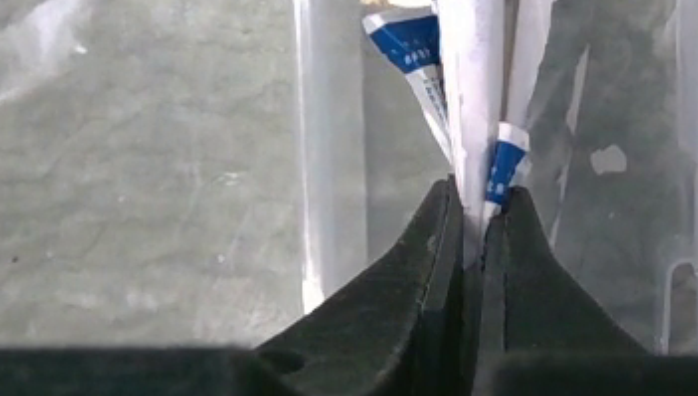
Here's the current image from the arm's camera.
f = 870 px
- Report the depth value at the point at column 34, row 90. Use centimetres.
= 19.9
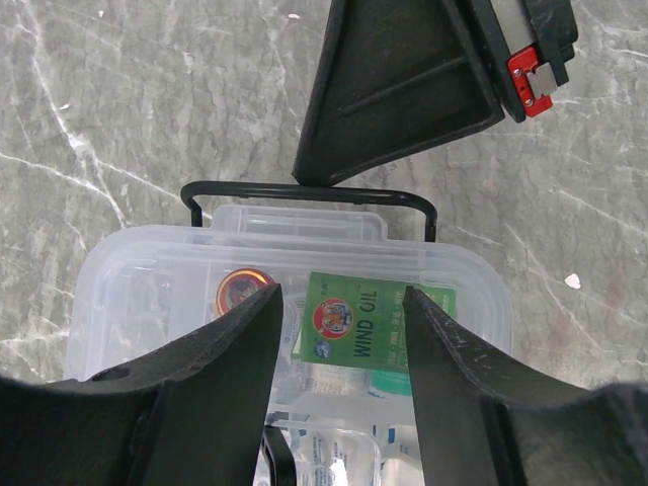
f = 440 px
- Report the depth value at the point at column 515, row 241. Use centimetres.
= 27.0
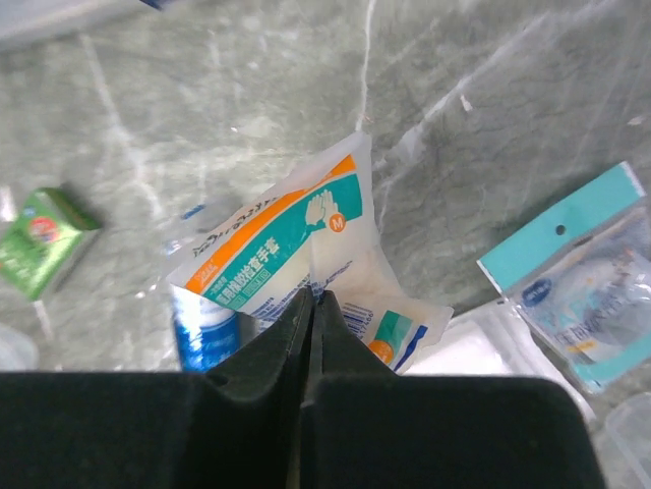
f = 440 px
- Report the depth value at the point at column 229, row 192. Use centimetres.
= 23.6
